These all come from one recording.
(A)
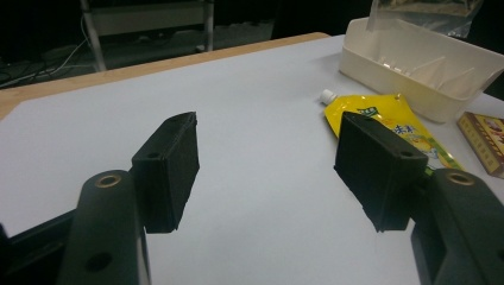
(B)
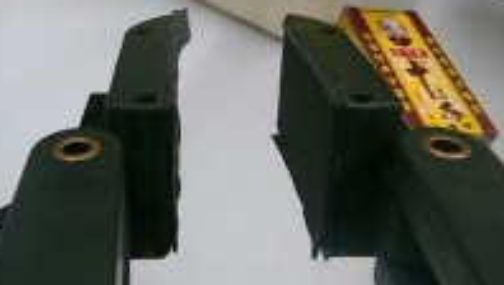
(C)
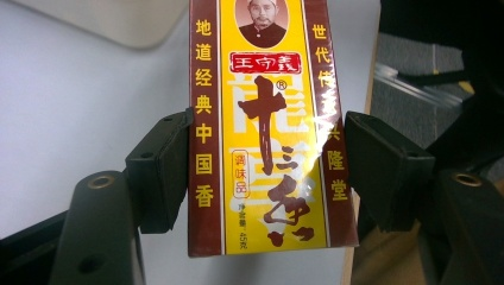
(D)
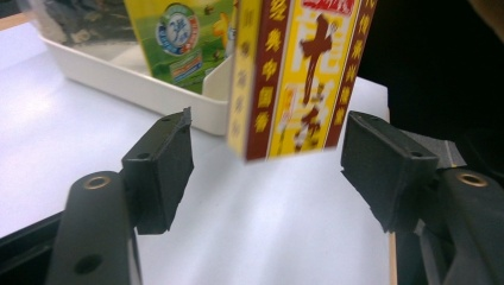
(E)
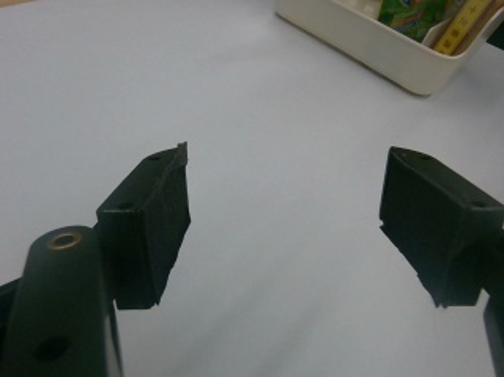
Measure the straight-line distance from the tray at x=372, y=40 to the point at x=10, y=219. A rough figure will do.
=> A string stretched from the tray at x=372, y=40 to the point at x=10, y=219 would measure 13 inches.
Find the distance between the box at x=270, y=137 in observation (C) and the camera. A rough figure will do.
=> The z-distance from the camera to the box at x=270, y=137 in observation (C) is 3 inches.
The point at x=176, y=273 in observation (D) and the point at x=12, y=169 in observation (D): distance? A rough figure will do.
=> Going straight from the point at x=176, y=273 in observation (D) to the point at x=12, y=169 in observation (D) covers 6 inches.
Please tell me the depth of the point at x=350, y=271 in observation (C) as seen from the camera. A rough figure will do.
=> The distance from the camera to the point at x=350, y=271 in observation (C) is 6 inches.
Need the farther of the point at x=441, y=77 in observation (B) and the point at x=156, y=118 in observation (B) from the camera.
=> Given the point at x=441, y=77 in observation (B) and the point at x=156, y=118 in observation (B), the farther one from the lens is the point at x=441, y=77 in observation (B).
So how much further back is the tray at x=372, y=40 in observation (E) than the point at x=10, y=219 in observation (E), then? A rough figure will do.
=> The additional distance from the camera to the tray at x=372, y=40 in observation (E), beyond the point at x=10, y=219 in observation (E), is 5 inches.
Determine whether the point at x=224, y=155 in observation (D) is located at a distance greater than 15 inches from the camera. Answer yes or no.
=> no
